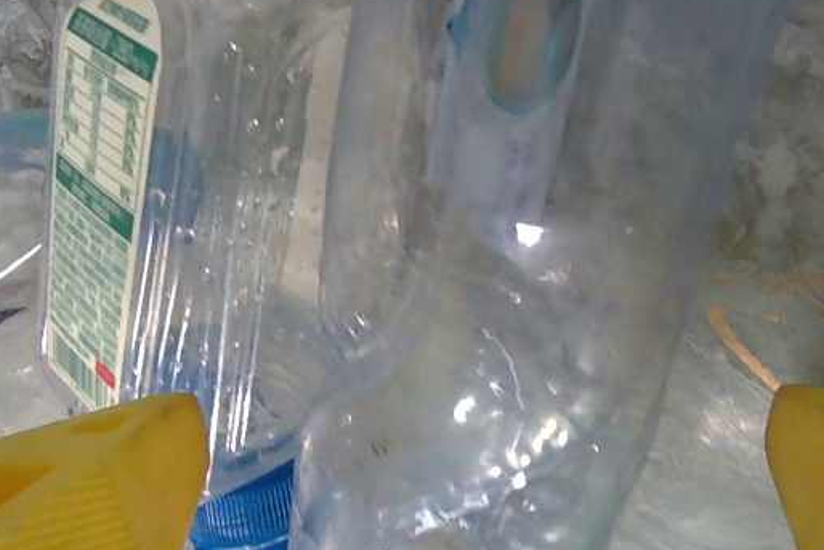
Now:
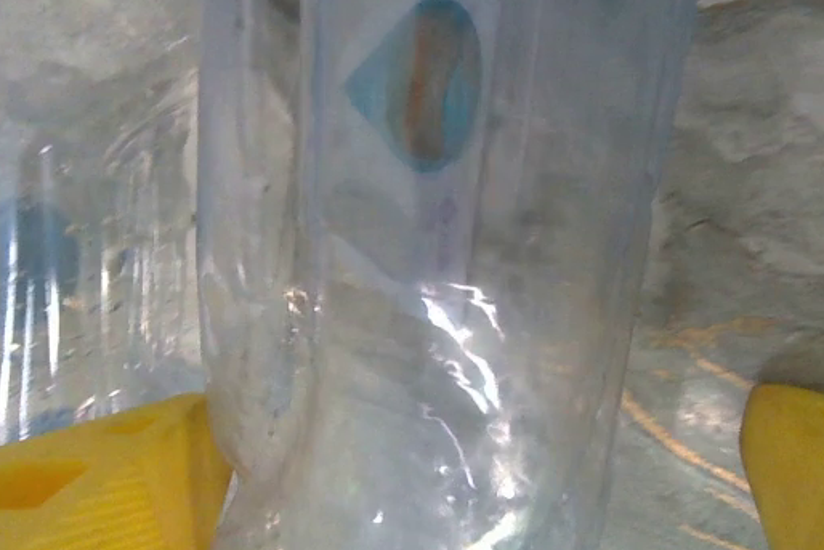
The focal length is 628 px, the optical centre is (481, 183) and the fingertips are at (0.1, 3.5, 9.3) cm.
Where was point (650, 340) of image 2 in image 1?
[765, 284]
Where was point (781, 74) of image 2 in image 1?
out of view
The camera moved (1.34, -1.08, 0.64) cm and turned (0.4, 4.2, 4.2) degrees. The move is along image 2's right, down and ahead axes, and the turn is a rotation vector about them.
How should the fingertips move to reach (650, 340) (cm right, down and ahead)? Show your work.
In image 1: (765, 284)
Lens distortion: small
Corrected for the turn = (765, 284) rotated by (-0.4, -4.2, -4.2) degrees = (718, 267)
Disparity in y = 267 - 340 = -73 px
Pixels from centre = 267 - 183 = 84 px
Depth = (focal length * move down - pixels from centre * move ahead) / disparity = (628 * (-1.08) - 84 * 0.64) / (-73) = (-678.24 - 53.76) / (-73) = -732 / (-73) = 10.0 cm
Right of the camera = (x - centre x) * depth / focal length = (650 - 481) * 10.0 / 628 = 2.7 cm
Down from the camera = (y - centre y) * depth / focal length = (340 - 183) * 10.0 / 628 = 2.5 cm
From the fingertips = (right, down, depth) - fingertips = (2.7, 2.5, 10.0) - (0.1, 3.5, 9.3) = (2.6, -1.0, 0.7) cm
Between the fingers? maybe
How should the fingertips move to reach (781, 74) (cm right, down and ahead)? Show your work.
In image 1: out of view, so can't triangulate
Estimated depth ≈ 8.4 cm
Right of the camera = (x - centre x) * depth / focal length = (781 - 481) * 8.4 / 628 = 4.0 cm
Down from the camera = (y - centre y) * depth / focal length = (74 - 183) * 8.4 / 628 = -1.5 cm
From the fingertips = (right, down, depth) - fingertips = (4.0, -1.5, 8.4) - (0.1, 3.5, 9.3) = (3.9, -5.0, -0.9) cm
Between the fingers? no
